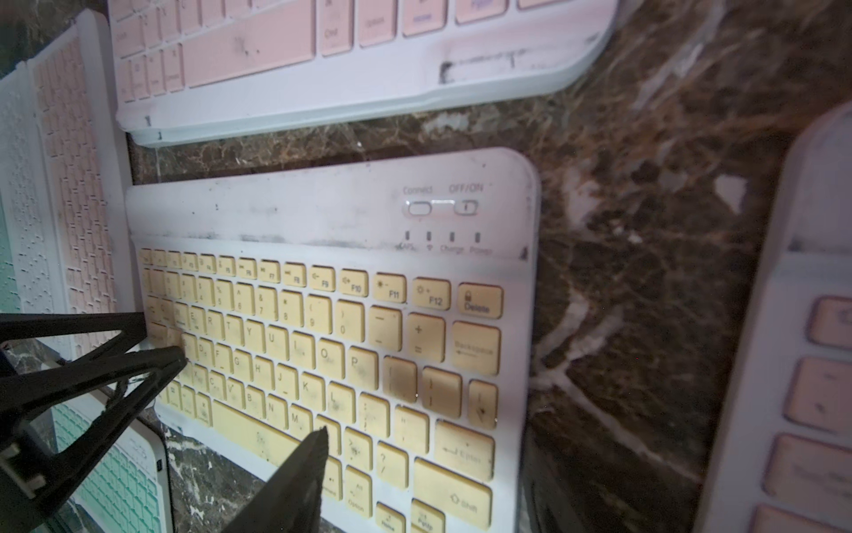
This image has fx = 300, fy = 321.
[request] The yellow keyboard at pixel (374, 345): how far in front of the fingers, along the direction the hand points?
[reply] About 26 millimetres
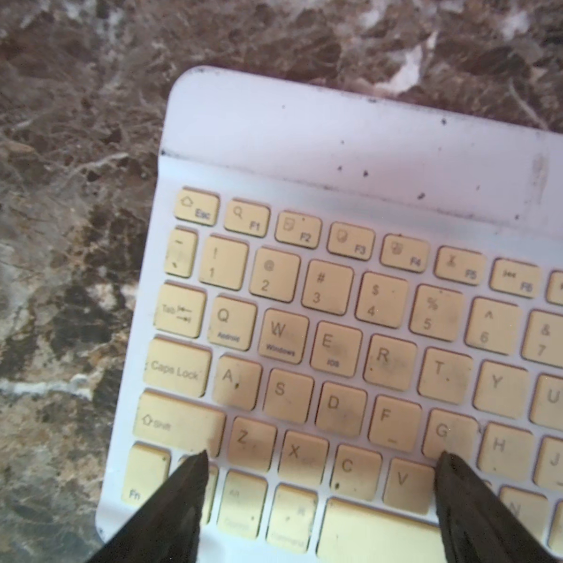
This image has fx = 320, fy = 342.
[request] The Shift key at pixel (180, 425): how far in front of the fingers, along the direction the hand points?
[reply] About 9 millimetres
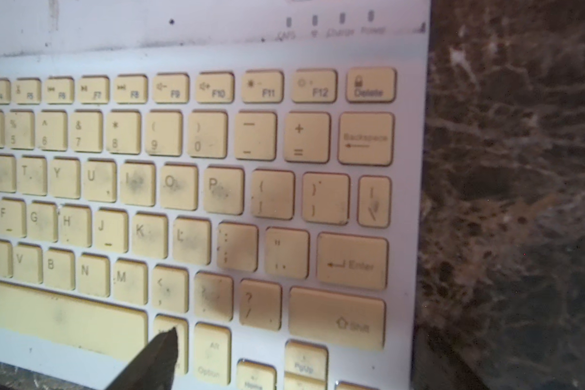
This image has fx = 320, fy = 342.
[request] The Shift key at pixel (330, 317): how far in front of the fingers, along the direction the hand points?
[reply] About 6 millimetres
